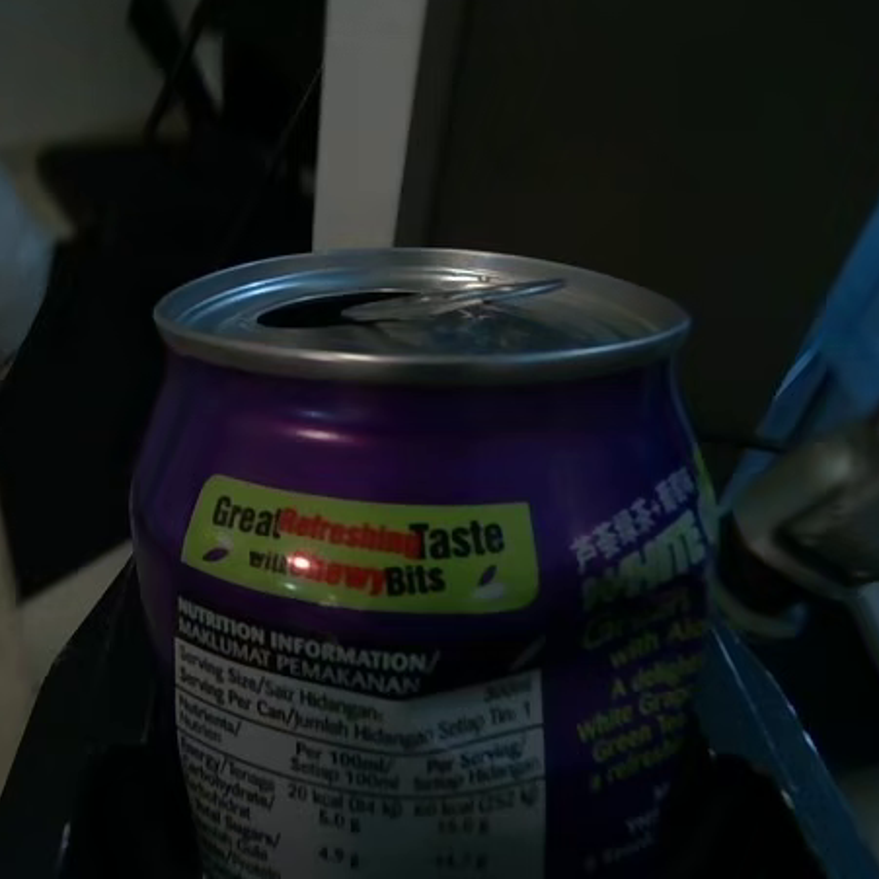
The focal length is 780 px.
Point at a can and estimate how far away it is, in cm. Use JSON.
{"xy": [425, 529], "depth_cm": 5.5}
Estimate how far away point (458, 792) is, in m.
0.056
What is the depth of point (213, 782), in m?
0.062
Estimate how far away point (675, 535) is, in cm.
6.1
